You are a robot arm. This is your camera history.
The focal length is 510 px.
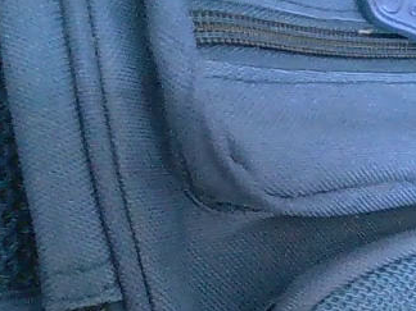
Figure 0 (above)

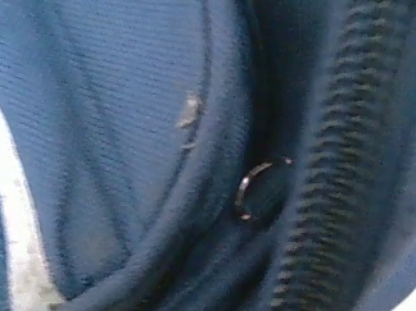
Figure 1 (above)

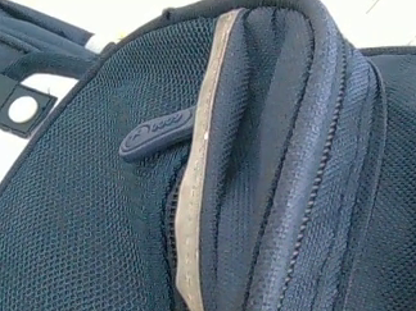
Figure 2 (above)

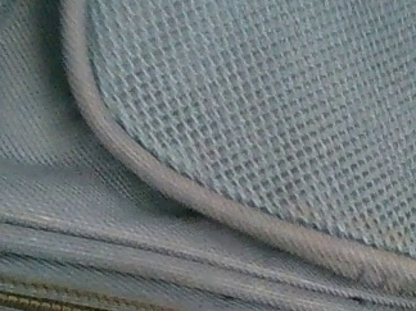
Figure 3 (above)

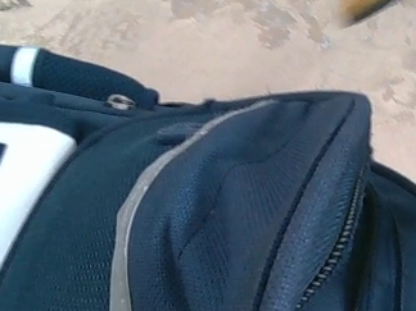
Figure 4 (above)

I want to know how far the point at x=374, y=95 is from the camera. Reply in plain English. Close to 45.6 centimeters.
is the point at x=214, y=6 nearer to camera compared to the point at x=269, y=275 Nope
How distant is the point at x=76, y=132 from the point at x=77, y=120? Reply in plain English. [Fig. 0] approx 0.2 centimeters
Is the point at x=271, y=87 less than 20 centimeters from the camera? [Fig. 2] Yep
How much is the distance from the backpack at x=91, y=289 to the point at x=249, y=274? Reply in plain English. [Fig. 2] About 6.0 centimeters apart.
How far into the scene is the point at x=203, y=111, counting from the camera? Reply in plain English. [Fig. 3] Around 8.6 centimeters.
